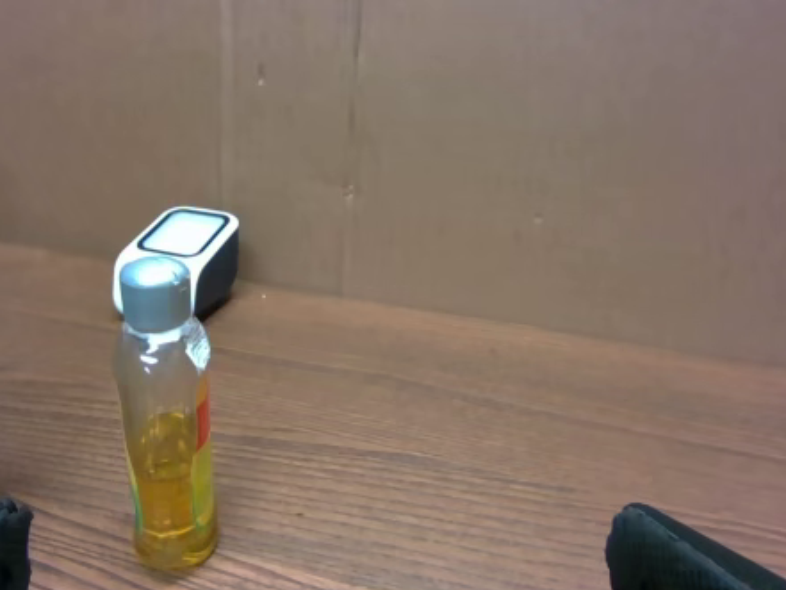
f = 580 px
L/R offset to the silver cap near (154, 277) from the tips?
0.080 metres to the left

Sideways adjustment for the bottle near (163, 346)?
0.078 metres to the left

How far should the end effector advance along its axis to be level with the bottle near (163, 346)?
0.162 metres

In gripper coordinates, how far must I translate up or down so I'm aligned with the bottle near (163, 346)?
0.050 metres down

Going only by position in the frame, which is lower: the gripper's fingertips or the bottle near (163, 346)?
the gripper's fingertips

